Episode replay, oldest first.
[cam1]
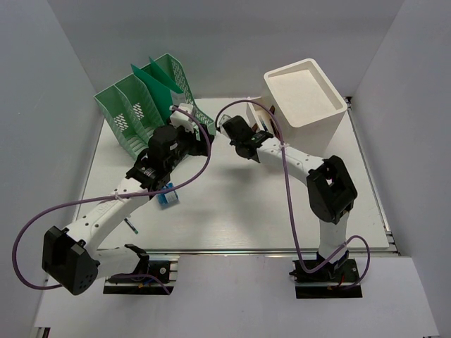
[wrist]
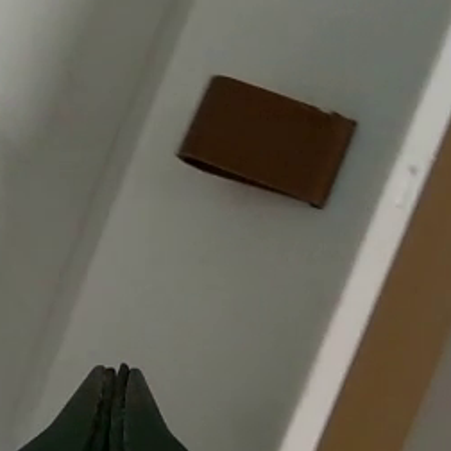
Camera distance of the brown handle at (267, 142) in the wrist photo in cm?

15.5

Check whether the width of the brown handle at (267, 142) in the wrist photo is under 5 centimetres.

yes

